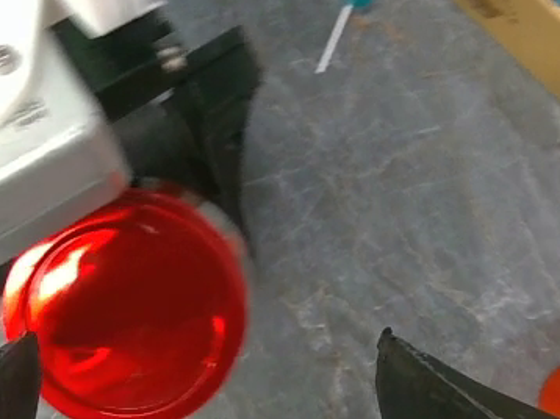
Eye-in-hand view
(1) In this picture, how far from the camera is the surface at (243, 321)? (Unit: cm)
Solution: 15.5 cm
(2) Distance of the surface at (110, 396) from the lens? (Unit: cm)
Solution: 15.4 cm
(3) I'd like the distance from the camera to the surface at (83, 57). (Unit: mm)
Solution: 120 mm
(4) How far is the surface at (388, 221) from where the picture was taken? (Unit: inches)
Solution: 11.8 in
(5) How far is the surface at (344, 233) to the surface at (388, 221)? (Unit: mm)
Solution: 22 mm
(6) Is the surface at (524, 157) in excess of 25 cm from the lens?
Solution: yes
